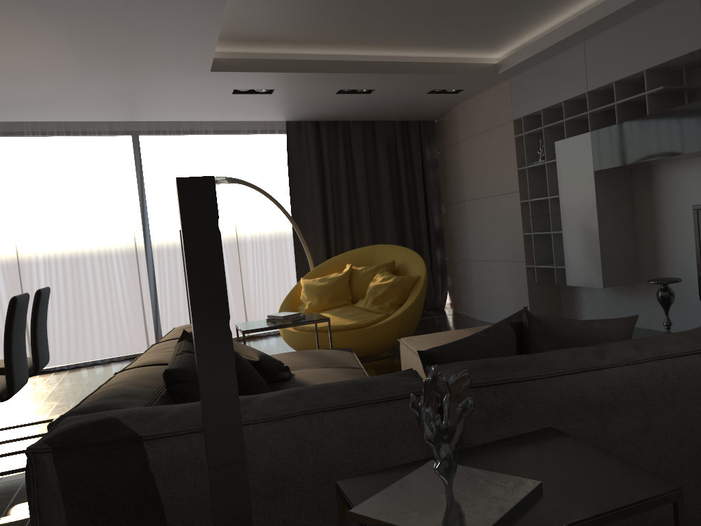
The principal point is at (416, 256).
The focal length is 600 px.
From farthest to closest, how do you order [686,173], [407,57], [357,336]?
[407,57], [357,336], [686,173]

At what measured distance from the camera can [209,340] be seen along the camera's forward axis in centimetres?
120

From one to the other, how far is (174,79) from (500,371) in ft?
13.6

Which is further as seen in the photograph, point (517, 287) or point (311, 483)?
point (517, 287)

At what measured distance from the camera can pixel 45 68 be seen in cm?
425

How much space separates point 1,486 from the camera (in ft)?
10.2

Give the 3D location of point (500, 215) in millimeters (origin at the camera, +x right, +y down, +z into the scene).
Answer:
(877, -437, 6331)

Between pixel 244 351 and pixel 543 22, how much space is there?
360 centimetres

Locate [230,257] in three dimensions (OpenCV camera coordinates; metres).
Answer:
(-2.20, 0.00, 7.11)

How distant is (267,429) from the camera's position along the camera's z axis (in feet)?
5.22

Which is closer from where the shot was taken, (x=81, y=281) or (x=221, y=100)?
(x=221, y=100)

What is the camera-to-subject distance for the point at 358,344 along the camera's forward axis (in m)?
5.10

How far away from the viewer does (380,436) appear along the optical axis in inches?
64.7

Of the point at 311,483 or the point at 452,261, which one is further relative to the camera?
the point at 452,261

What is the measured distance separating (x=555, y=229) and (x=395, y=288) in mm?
1567

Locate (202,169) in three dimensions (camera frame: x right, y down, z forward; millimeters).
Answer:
(-2467, -1010, 6952)

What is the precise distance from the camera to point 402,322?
5.11 metres

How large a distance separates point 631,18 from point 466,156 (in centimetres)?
278

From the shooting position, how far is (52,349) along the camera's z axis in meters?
6.25

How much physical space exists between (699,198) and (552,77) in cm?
167

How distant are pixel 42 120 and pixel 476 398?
228 inches

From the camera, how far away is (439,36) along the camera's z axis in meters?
4.98

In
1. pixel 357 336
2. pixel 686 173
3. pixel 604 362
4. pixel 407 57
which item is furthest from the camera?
pixel 407 57
